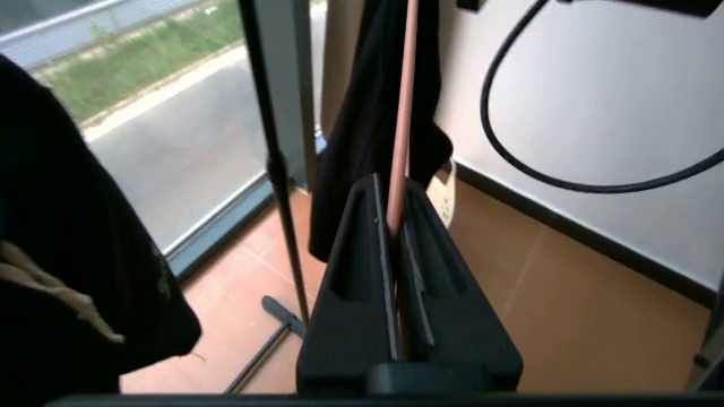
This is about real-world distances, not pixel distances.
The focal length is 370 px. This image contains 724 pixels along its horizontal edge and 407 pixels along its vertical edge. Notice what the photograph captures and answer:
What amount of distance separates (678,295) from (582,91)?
0.905 metres

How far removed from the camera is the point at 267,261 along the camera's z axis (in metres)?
1.380

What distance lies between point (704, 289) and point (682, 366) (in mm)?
307

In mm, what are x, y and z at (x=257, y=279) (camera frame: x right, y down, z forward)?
(-373, 290, 1332)

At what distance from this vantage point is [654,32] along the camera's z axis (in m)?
0.916

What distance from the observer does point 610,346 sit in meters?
1.223

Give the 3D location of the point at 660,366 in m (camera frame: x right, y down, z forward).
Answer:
(1.005, 0.555, 1.185)

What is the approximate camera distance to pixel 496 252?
4.791 feet

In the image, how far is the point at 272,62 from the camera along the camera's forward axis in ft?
3.056

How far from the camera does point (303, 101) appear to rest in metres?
0.998

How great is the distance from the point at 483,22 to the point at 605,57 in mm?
357

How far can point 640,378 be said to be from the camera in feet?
3.808

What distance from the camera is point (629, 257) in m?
1.383

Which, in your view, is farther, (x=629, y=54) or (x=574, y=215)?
(x=574, y=215)

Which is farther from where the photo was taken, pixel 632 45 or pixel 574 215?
pixel 574 215

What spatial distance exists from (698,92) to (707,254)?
62.0cm

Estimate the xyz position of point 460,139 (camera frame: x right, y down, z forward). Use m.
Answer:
(0.413, -0.249, 1.464)

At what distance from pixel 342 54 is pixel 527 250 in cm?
105.5

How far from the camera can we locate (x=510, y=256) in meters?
1.453

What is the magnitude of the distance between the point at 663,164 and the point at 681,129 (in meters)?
0.128

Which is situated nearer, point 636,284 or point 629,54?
point 629,54
